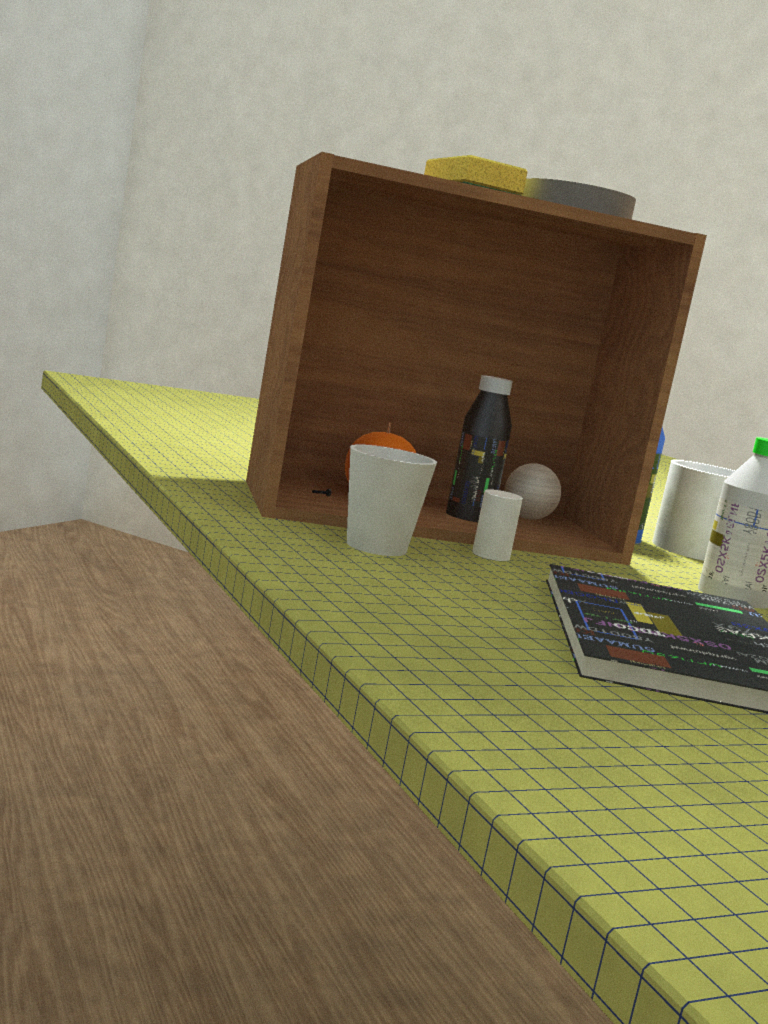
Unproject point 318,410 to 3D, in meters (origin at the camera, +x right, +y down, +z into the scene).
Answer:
(-0.065, -0.101, 1.081)

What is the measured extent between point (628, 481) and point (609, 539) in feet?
0.200

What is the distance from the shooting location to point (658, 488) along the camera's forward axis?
5.309 ft

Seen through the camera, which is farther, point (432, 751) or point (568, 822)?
point (432, 751)

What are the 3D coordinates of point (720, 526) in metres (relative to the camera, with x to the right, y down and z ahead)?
(0.293, 0.013, 0.948)

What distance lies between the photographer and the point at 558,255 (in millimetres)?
1096

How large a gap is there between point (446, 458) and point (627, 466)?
0.189 m

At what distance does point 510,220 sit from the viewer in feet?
3.459

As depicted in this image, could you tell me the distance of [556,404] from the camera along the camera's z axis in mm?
1132

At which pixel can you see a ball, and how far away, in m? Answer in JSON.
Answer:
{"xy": [535, 490], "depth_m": 1.072}

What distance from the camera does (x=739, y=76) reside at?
3.211m

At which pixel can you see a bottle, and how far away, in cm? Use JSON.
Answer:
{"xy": [481, 449], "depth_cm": 102.2}

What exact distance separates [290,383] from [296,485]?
16.1 cm

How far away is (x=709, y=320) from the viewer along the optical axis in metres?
3.316

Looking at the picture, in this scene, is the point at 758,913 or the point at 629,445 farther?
the point at 629,445

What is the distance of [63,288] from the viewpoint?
3.993 metres

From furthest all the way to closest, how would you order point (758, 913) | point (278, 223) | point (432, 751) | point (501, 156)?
point (278, 223), point (501, 156), point (432, 751), point (758, 913)

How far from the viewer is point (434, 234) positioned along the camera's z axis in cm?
106.5

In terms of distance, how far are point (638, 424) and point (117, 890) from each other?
1.358 m
